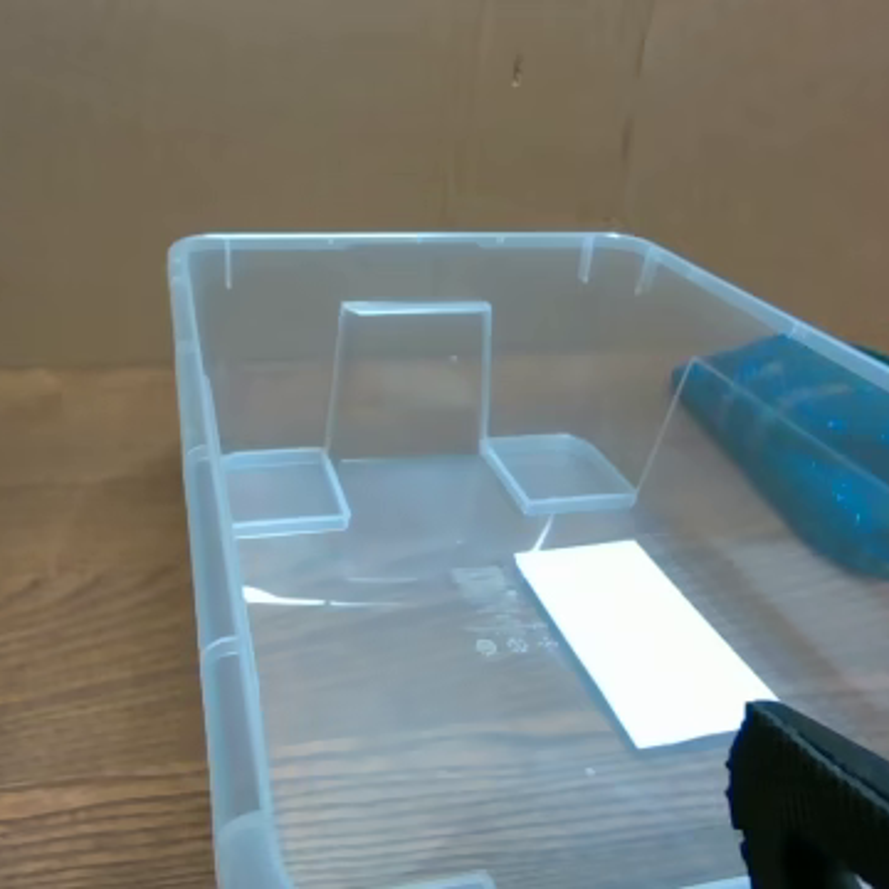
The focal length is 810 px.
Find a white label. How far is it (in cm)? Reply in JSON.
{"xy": [675, 682], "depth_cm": 34.0}
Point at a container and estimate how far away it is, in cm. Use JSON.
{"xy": [472, 398], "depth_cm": 48.7}
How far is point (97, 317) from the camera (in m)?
0.585
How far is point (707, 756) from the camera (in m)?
0.307
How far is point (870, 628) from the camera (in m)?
0.339
